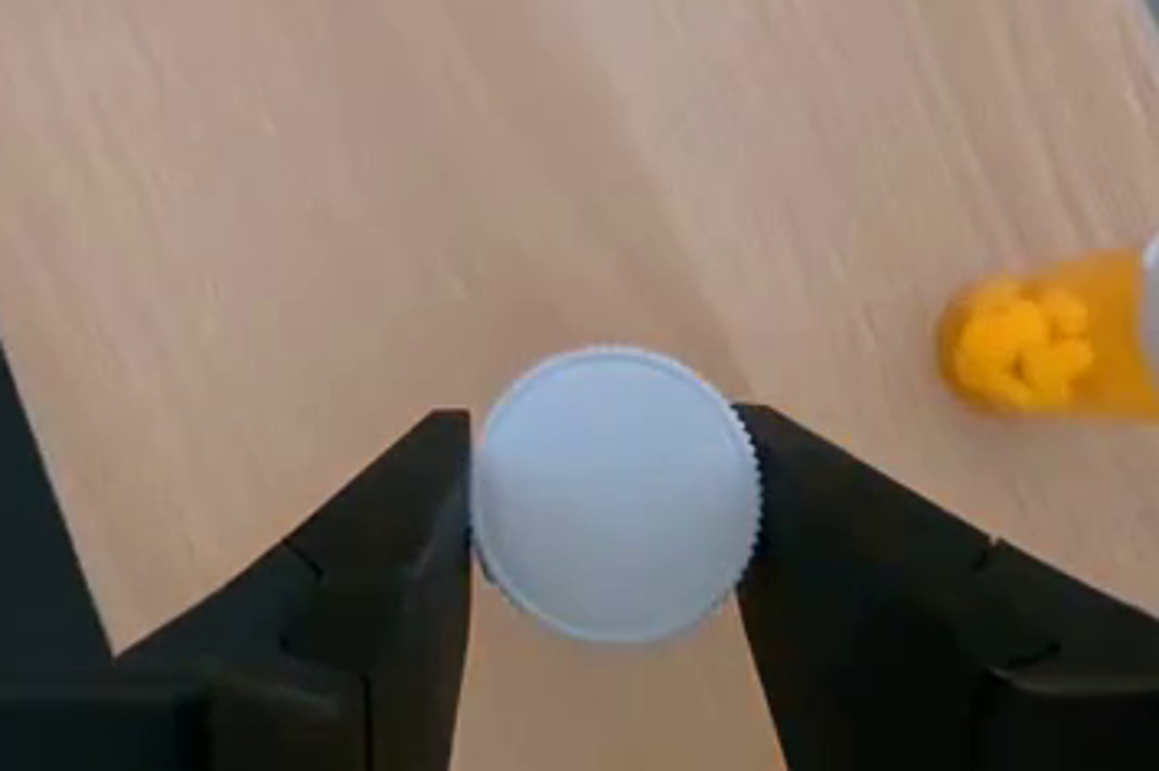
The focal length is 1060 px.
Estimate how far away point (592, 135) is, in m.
0.18
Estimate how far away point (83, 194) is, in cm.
17.4
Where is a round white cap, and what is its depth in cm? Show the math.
Pixel: (615, 494)
Edges: (617, 347), (617, 641)
Span in the image = 641 − 347 = 294 px
Actual span ≈ 2.8 cm
Depth = focal length × actual span / span in the image = 1060 × 2.8 / 294 = 10.1 cm
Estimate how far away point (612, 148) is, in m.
0.18
